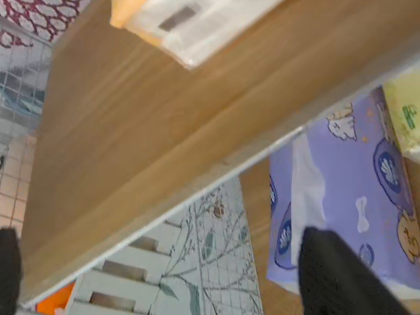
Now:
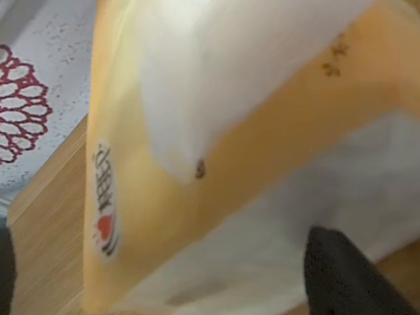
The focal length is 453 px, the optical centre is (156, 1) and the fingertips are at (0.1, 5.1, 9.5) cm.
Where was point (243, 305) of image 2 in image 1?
[206, 34]
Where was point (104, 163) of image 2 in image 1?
out of view
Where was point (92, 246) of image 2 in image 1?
out of view
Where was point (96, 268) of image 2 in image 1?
[119, 0]
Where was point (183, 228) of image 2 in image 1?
out of view
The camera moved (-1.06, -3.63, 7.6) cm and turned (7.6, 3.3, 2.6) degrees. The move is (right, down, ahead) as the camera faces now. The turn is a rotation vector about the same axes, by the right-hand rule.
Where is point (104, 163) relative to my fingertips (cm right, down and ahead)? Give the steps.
Same point in image 1: out of view, so can't triangulate
Depth: about 13.6 cm
Right of the camera: about -1.6 cm
Down from the camera: about 4.6 cm
From the fingertips = (right, down, depth) - fingertips = (-1.6, 4.6, 13.6) - (0.1, 5.1, 9.5) = (-1.7, -0.5, 4.1) cm
Would the fingertips close on that exact spot? no
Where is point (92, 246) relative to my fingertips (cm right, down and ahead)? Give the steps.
Same point in image 1: out of view, so can't triangulate
Depth: about 13.0 cm
Right of the camera: about -1.9 cm
Down from the camera: about 6.6 cm
From the fingertips = (right, down, depth) - fingertips = (-1.9, 6.6, 13.0) - (0.1, 5.1, 9.5) = (-2.0, 1.5, 3.5) cm
Would the fingertips close on that exact spot? no
